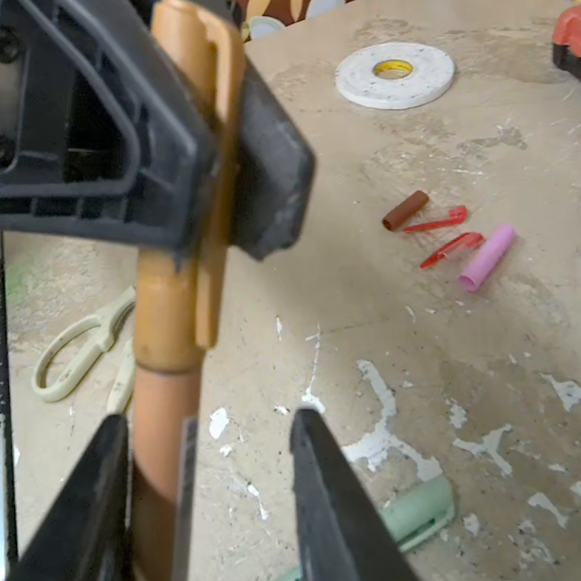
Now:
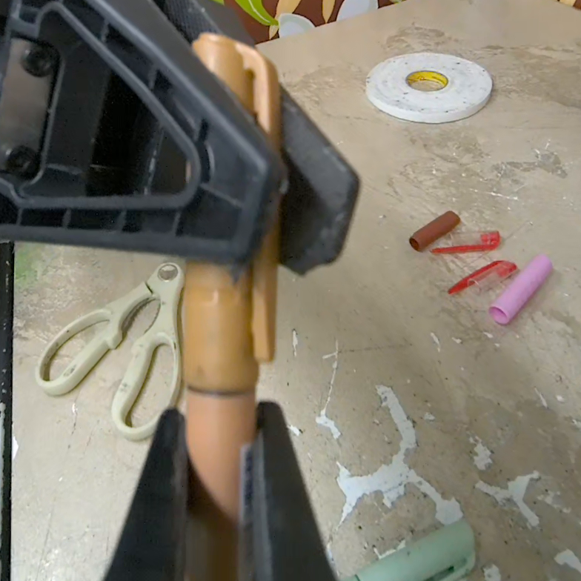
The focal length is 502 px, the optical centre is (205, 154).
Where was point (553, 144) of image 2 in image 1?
[514, 118]
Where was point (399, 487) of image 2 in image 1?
[383, 452]
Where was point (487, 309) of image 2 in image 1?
[457, 279]
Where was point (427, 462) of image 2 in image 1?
[407, 426]
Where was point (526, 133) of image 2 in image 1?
[488, 111]
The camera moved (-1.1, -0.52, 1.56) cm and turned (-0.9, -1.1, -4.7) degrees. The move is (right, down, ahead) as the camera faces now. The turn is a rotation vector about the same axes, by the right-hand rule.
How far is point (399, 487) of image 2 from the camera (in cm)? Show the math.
Match in image 1: (383, 452)
Lens distortion: small, but non-square pixels can throw off triangulation
Depth ≈ 26.0 cm
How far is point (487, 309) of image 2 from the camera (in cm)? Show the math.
Match in image 1: (457, 279)
Lens distortion: small, but non-square pixels can throw off triangulation
Depth ≈ 33.0 cm
